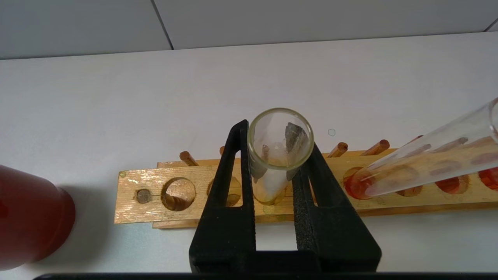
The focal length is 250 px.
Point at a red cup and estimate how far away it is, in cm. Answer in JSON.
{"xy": [30, 221], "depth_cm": 19.2}
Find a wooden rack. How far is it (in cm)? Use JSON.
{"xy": [128, 202], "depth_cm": 16.4}
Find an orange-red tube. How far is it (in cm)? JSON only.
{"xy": [428, 160], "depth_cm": 9.5}
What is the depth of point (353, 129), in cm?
27.8
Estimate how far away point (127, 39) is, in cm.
31.0
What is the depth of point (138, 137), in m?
0.28
